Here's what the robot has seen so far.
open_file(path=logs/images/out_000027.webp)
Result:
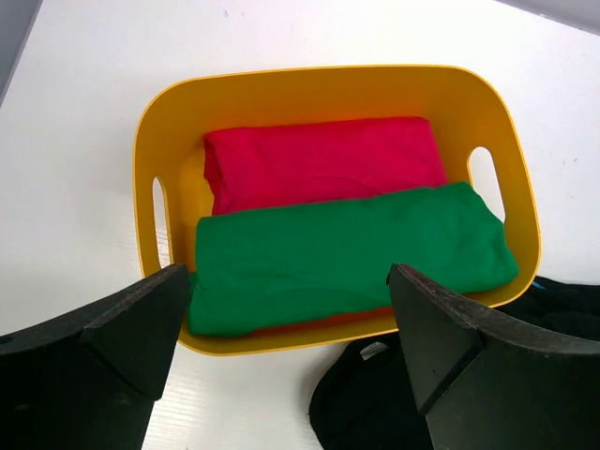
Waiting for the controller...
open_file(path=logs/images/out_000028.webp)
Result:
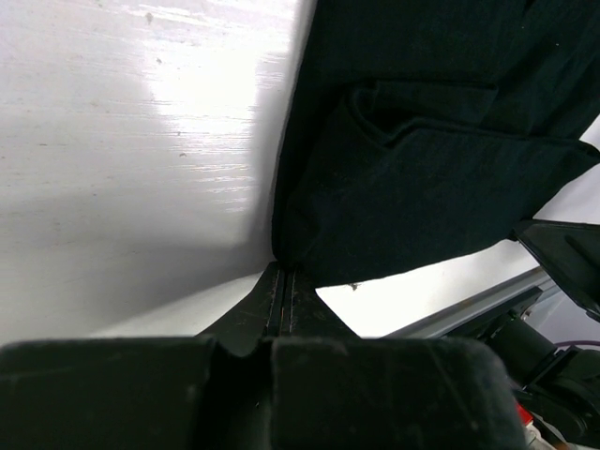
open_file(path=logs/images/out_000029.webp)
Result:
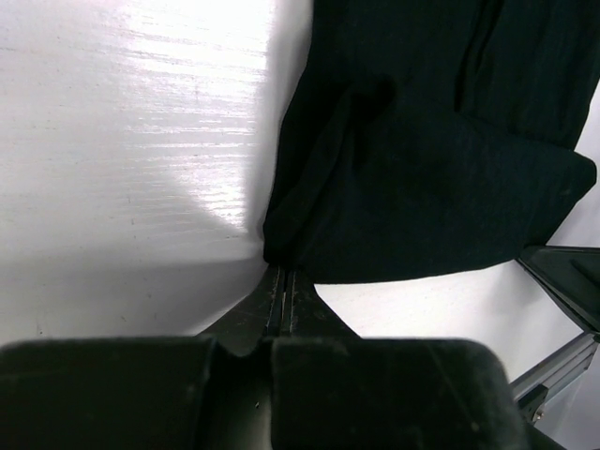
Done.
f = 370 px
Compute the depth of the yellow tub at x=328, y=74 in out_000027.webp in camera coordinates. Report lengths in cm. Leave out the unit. 29.8
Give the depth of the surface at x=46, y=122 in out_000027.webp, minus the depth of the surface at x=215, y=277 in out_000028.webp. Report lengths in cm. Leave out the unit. 22.1
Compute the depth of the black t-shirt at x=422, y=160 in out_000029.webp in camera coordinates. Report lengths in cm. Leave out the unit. 16.7
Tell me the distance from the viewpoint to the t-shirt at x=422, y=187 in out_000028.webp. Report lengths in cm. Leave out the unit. 17.2
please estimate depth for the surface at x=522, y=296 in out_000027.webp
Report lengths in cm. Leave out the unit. 36.7
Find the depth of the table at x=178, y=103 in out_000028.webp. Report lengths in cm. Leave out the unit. 9.6
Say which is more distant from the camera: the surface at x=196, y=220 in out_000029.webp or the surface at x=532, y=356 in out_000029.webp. surface at x=532, y=356 in out_000029.webp
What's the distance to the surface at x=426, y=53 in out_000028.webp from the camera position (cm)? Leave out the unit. 13.1
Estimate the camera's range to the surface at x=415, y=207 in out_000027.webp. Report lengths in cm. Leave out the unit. 29.0
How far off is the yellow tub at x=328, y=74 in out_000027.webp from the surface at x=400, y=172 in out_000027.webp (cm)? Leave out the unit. 11.5
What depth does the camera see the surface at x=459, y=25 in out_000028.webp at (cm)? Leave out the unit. 13.1
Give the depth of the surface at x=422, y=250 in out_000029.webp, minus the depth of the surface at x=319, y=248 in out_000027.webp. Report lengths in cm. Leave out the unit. -7.7
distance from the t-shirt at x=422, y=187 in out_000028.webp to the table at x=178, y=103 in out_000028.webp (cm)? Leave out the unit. 11.8
